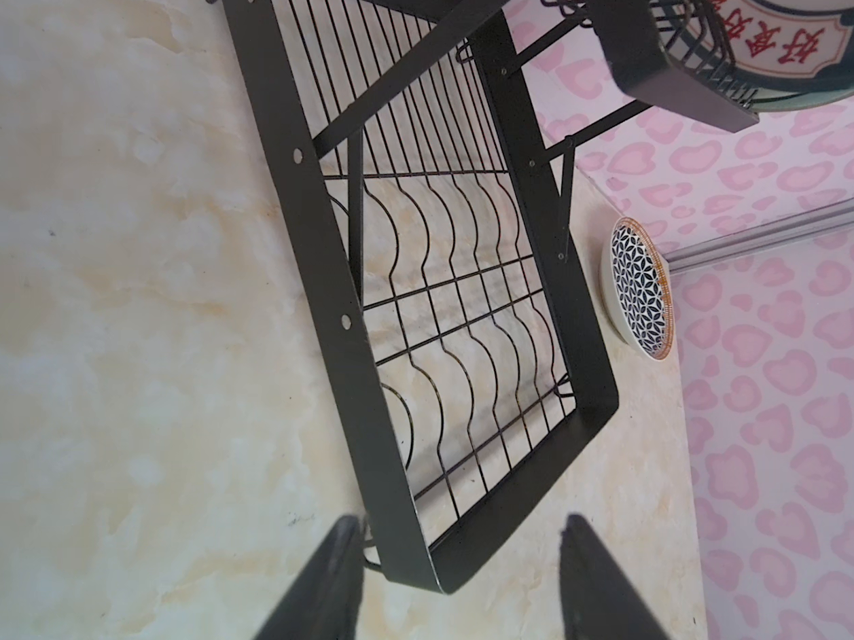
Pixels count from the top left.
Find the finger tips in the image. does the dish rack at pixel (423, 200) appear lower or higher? Higher.
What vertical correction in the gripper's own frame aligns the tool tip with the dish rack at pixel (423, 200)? Down: 35 millimetres.
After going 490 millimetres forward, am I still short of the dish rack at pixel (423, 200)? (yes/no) No.
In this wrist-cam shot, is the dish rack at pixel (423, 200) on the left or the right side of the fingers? Left.
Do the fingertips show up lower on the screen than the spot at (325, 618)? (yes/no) No.
